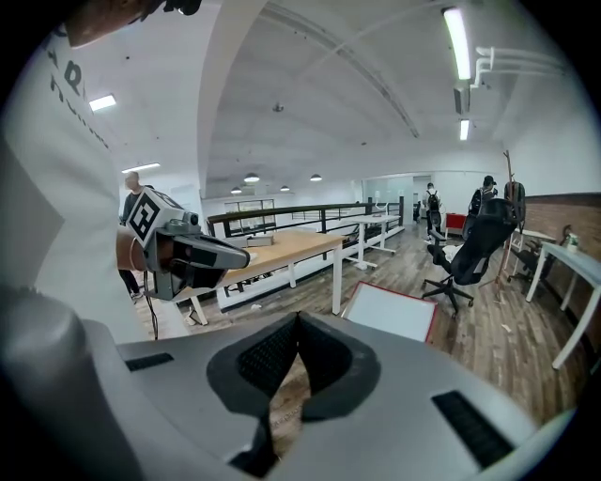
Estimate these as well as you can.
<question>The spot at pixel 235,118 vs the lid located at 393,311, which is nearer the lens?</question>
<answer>lid located at 393,311</answer>
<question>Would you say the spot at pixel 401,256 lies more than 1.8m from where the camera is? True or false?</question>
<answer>true</answer>
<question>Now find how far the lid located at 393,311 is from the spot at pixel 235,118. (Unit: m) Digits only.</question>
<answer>4.41</answer>
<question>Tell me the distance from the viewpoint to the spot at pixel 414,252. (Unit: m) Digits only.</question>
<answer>2.54</answer>
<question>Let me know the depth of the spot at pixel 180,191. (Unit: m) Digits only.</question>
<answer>4.06</answer>
